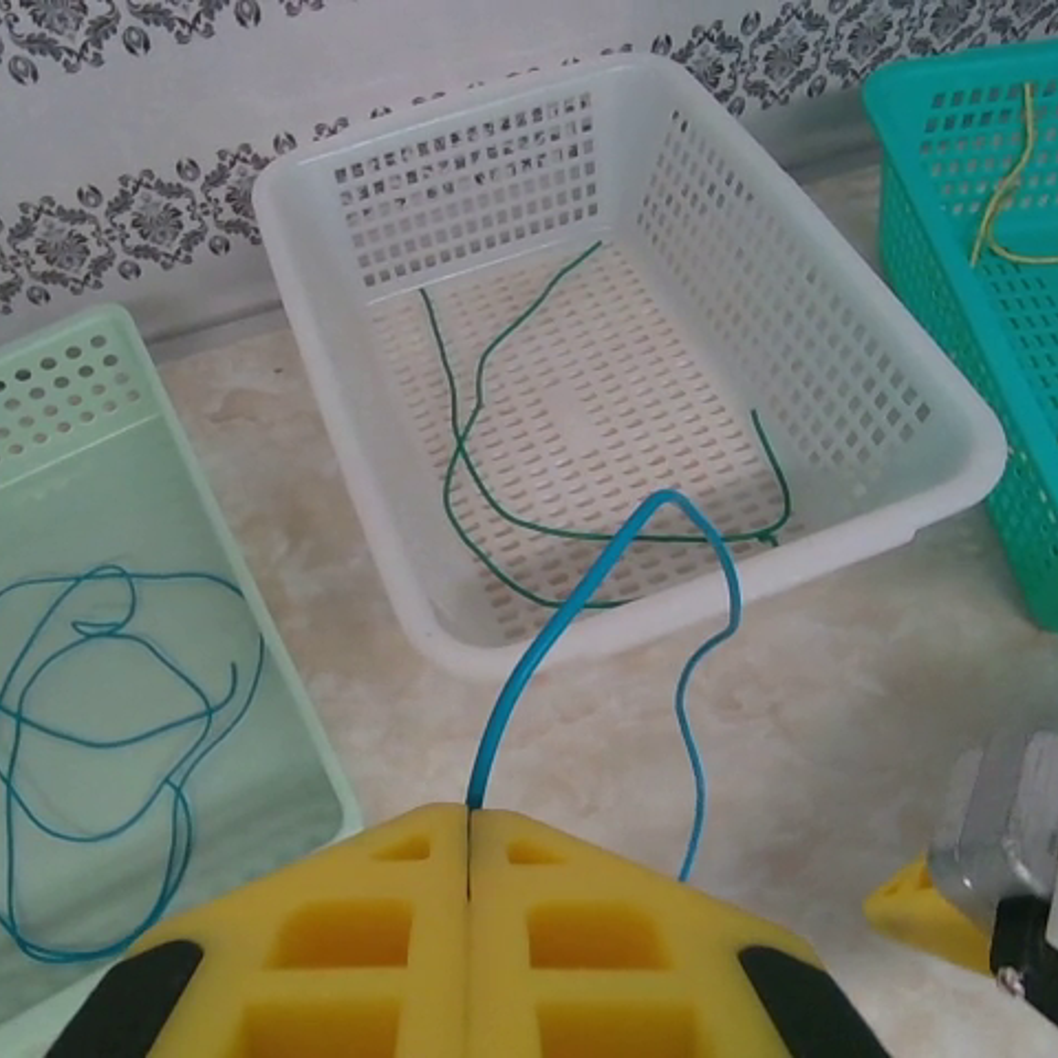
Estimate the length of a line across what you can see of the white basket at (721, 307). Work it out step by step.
True size ≈ 26.2 cm
Edge pixels: (334, 440), (859, 257)
Size in pixels = sqrt((859 - 334)^2 + (440 - 257)^2) = 556 px
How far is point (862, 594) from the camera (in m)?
0.438
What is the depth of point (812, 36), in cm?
55.3
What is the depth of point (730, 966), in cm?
6.2
